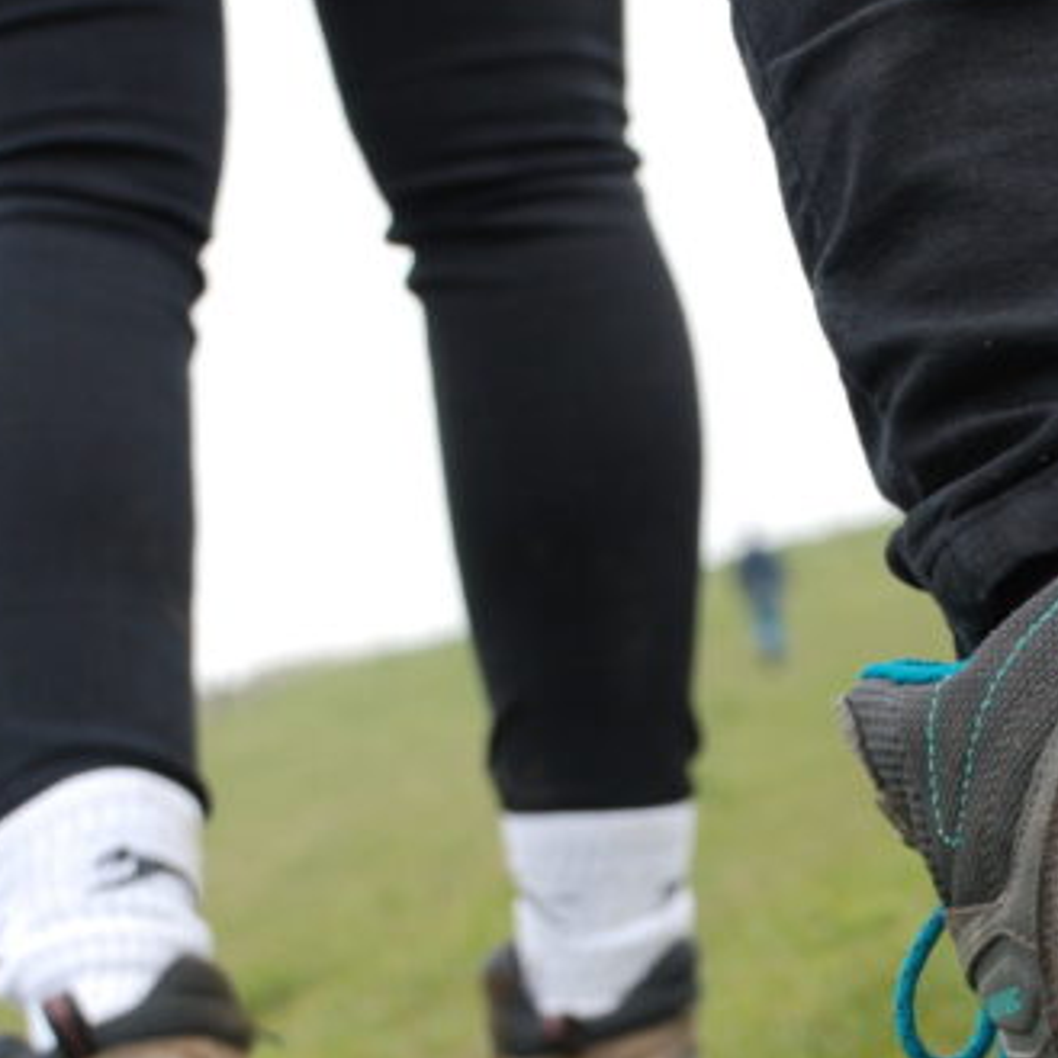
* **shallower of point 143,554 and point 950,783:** Point 950,783
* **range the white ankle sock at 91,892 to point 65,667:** 7.4 cm
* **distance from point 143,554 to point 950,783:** 41.5 cm
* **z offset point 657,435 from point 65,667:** 22.6 cm
